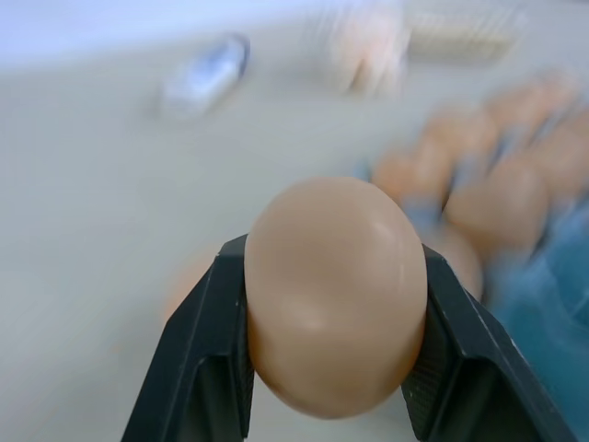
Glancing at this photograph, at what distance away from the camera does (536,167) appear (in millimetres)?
172

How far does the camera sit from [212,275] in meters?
0.070

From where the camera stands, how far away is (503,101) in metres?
0.229

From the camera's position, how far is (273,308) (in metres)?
0.064

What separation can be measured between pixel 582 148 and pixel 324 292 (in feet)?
0.657

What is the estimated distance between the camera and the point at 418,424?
68 mm

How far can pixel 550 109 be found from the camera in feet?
0.761

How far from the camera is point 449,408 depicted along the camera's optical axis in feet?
0.201

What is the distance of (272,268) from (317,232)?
11 millimetres

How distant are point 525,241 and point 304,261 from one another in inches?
4.88

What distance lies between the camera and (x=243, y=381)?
62 mm

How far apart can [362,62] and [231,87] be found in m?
0.144

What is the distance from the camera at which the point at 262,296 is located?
6.5 centimetres

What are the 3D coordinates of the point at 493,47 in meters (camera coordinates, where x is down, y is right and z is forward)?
(-0.201, 0.233, 0.412)

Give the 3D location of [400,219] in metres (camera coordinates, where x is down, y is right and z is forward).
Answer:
(0.000, 0.022, 0.072)

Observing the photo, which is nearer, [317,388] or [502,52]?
[317,388]

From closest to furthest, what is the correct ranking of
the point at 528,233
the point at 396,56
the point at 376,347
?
the point at 376,347
the point at 528,233
the point at 396,56

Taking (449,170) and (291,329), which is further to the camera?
(449,170)

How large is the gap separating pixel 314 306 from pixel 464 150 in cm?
16.3

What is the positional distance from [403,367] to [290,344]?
0.84 inches

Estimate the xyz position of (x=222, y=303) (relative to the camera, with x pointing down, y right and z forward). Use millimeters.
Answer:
(14, -12, 64)

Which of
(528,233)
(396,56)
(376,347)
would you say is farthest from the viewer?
(396,56)

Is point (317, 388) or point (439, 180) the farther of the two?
point (439, 180)
